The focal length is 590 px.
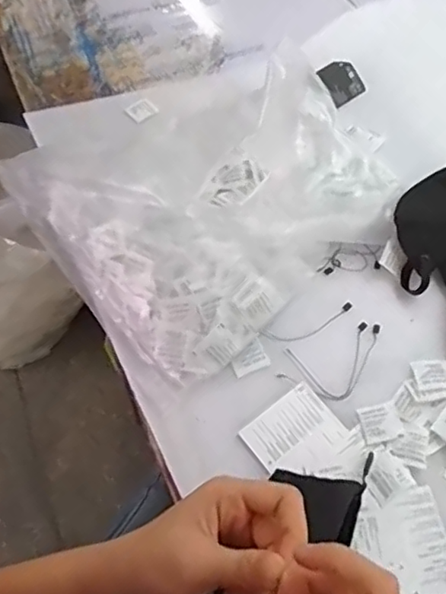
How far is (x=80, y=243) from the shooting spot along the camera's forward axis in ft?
2.250

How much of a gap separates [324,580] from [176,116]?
2.278 feet

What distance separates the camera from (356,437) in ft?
1.982

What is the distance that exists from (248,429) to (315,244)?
8.60 inches

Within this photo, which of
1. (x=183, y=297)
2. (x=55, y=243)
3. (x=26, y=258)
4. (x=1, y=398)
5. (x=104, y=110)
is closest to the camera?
(x=183, y=297)

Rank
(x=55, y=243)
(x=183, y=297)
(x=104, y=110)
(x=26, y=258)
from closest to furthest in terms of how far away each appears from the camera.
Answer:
(x=183, y=297) → (x=55, y=243) → (x=104, y=110) → (x=26, y=258)

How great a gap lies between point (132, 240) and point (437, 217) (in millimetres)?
366

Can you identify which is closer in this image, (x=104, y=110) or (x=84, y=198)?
(x=84, y=198)

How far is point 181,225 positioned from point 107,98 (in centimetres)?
36.4

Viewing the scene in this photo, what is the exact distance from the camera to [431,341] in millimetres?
654

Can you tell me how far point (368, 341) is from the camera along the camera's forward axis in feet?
2.179

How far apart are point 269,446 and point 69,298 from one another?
2.857 ft

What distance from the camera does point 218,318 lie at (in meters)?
0.627

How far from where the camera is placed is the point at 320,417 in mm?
620

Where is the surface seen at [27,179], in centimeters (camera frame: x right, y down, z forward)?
(-24.5, -14.7, 74.6)

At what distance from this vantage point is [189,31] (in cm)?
100.4

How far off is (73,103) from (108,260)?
36.3cm

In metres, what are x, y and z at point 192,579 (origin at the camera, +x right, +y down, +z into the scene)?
(-0.016, 0.150, 0.330)

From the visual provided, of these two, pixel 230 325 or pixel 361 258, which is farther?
pixel 361 258

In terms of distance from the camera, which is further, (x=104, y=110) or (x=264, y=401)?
(x=104, y=110)

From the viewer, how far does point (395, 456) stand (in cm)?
58.9

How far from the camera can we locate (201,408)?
631 mm

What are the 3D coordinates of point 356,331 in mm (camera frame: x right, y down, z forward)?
(152, 38, 673)
